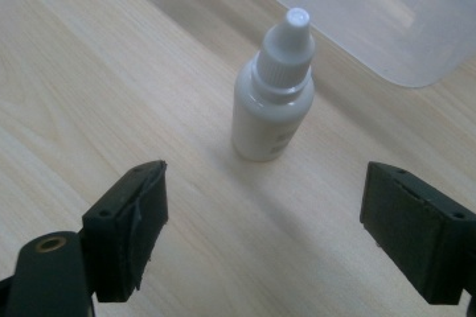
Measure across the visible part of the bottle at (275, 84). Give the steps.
Actual size ≈ 2.8 cm
Opposite edges: (236, 81), (314, 87)
Apparent size = √((314 − 236)² + (87 − 81)²) = 78 px
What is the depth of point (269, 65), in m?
0.087
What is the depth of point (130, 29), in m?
0.171
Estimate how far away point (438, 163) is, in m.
0.154
